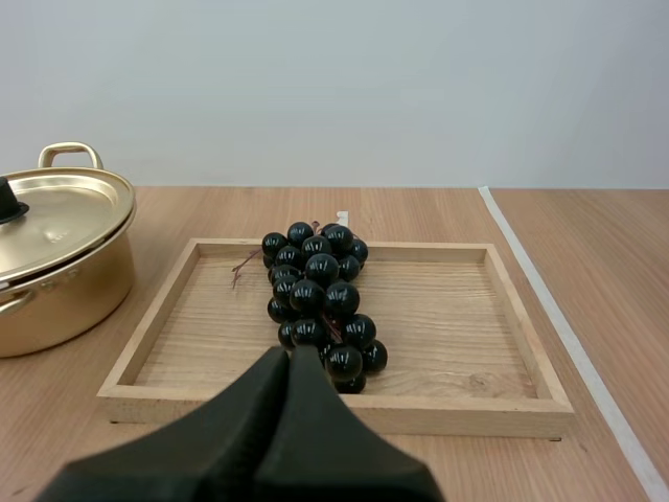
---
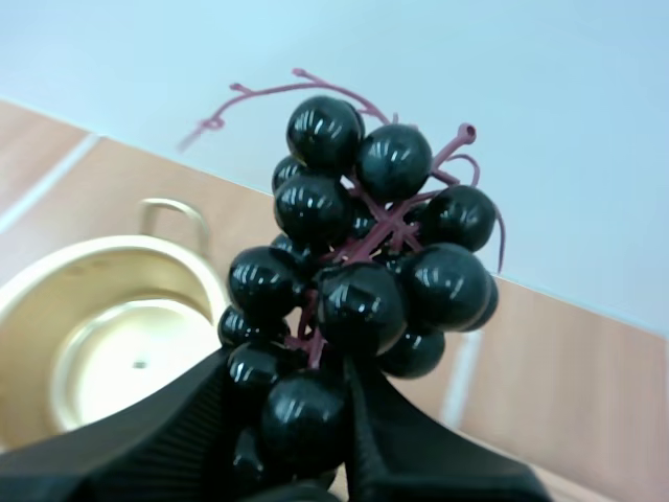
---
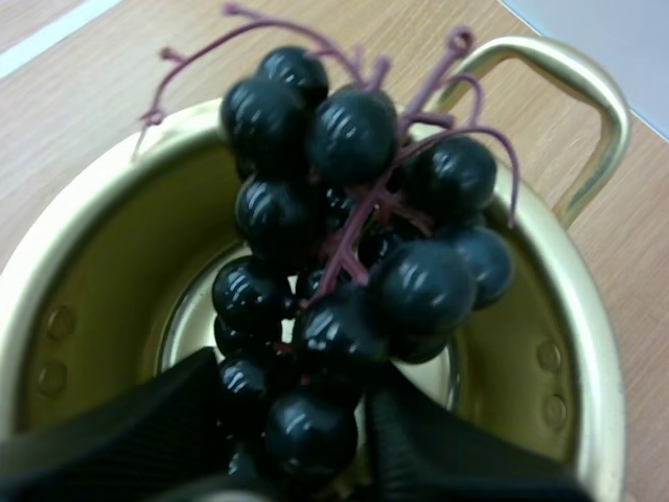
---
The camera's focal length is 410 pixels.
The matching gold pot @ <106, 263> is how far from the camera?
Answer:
0.122 m
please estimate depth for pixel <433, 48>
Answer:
0.209 m
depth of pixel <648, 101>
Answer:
0.202 m
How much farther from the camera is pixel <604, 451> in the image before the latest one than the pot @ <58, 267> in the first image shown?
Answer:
0.047 m
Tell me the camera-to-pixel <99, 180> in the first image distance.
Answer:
0.333 m
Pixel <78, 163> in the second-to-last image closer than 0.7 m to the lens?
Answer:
Yes
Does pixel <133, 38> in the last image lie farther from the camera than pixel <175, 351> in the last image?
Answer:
Yes
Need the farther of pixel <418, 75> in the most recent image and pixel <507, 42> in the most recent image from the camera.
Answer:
Pixel <418, 75> in the most recent image
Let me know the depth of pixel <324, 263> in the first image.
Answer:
0.250 m
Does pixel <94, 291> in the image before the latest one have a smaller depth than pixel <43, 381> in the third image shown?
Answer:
No
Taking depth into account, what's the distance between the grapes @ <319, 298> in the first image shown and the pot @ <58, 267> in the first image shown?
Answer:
0.160 m
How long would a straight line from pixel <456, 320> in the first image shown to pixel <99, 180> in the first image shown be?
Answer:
0.305 m
